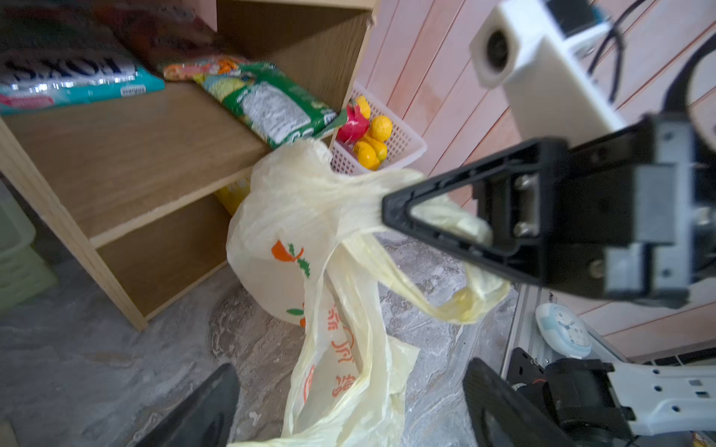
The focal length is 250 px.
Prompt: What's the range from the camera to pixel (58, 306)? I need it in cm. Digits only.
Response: 28.6

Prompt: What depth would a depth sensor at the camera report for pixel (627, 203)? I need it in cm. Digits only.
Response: 9.2

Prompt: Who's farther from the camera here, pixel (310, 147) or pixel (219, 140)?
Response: pixel (219, 140)

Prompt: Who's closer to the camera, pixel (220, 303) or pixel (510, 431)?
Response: pixel (510, 431)

